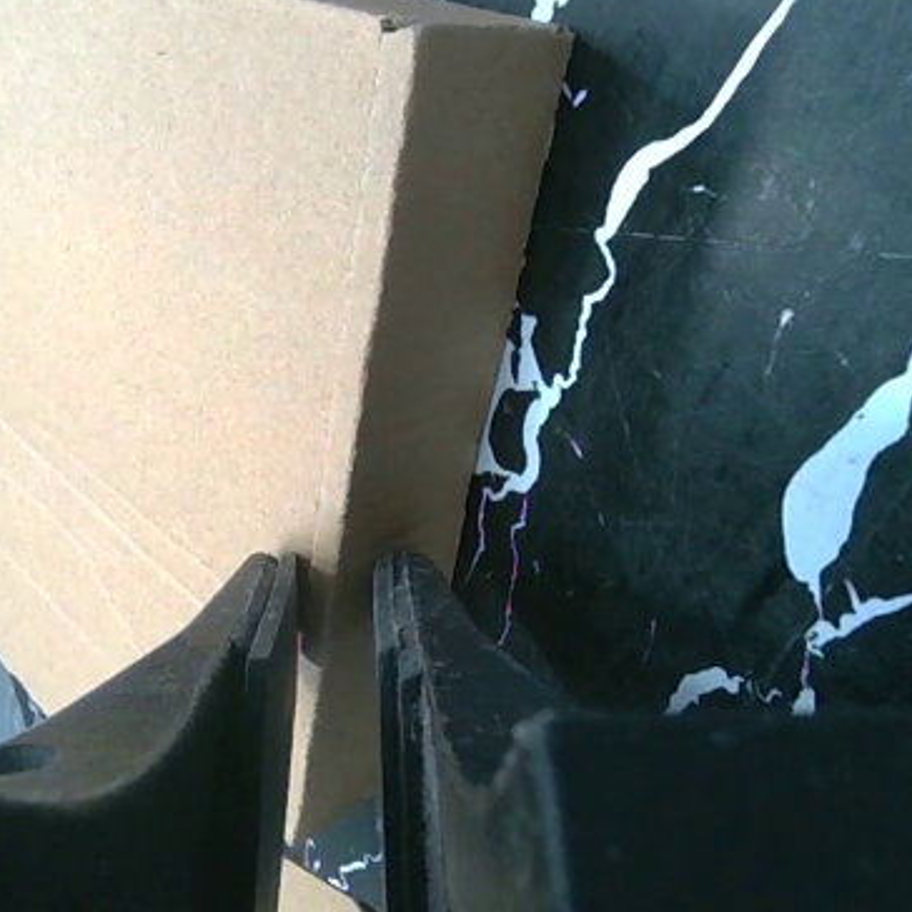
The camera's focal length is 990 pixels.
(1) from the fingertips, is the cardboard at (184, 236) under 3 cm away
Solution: No
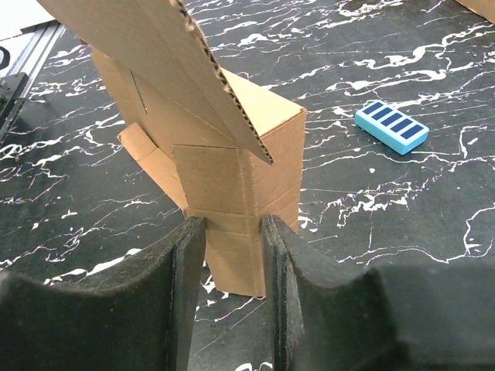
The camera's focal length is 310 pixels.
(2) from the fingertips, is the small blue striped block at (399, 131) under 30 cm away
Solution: Yes
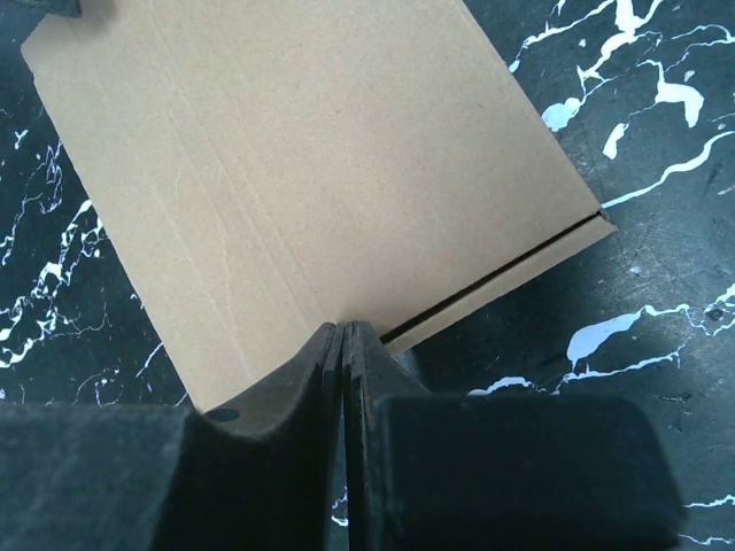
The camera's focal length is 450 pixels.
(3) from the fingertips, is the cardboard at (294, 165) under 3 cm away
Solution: No
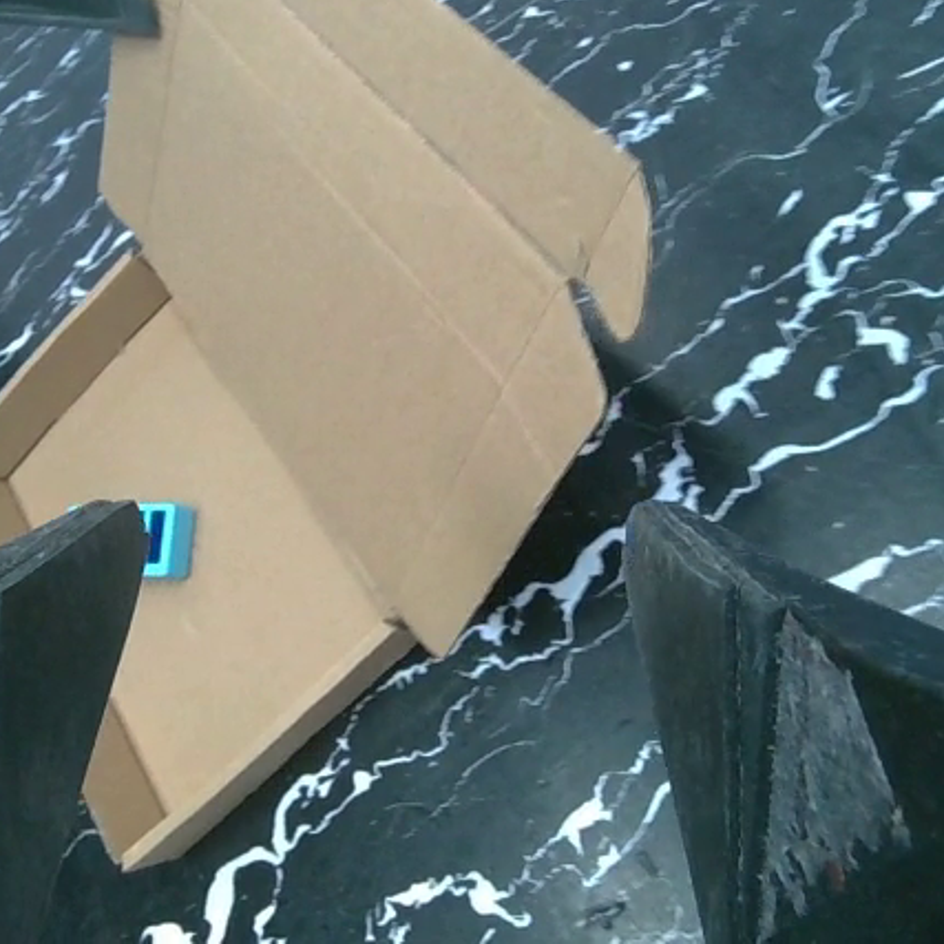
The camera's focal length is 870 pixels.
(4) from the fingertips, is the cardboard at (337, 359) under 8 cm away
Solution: No
